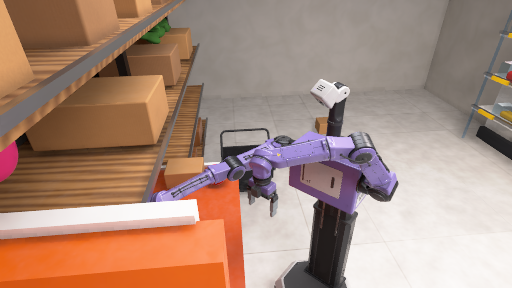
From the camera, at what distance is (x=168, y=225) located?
741 millimetres

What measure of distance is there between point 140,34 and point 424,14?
5227mm

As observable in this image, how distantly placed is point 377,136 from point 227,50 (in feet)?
8.907

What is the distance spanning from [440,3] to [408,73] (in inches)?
46.43

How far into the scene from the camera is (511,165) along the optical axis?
3.406m

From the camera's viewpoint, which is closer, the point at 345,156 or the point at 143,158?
the point at 345,156

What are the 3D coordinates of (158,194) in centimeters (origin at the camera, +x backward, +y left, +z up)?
(-114.2, 37.8, -19.6)

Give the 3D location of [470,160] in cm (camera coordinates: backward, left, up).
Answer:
(-350.6, -255.2, -19.6)

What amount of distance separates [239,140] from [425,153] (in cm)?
235.5

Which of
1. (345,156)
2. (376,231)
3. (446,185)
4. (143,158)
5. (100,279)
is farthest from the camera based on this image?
(446,185)

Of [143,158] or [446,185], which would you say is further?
[446,185]

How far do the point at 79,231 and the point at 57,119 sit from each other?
2.500 feet

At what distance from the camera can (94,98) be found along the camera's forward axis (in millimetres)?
1305

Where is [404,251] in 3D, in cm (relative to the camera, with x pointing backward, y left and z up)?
(-240.6, -121.2, -87.7)

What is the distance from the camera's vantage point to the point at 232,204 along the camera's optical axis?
5.845 ft

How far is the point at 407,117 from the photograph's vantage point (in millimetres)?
4522

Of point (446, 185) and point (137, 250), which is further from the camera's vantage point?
point (446, 185)

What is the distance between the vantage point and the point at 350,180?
1.210 m

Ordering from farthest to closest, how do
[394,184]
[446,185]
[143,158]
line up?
[446,185] → [143,158] → [394,184]

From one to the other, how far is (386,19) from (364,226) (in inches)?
147.92

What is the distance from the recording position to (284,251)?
2424 millimetres

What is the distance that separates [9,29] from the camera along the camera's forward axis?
0.564 meters

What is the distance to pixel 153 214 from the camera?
29.01 inches
